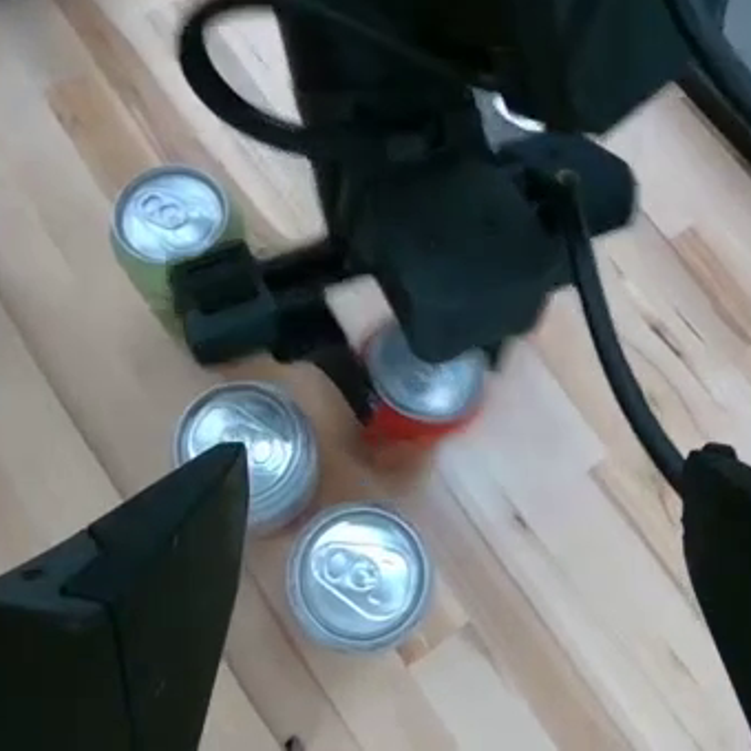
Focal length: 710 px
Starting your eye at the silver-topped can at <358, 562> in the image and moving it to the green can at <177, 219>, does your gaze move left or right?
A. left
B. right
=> A
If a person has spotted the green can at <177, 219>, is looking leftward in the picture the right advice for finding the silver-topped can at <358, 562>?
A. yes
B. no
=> B
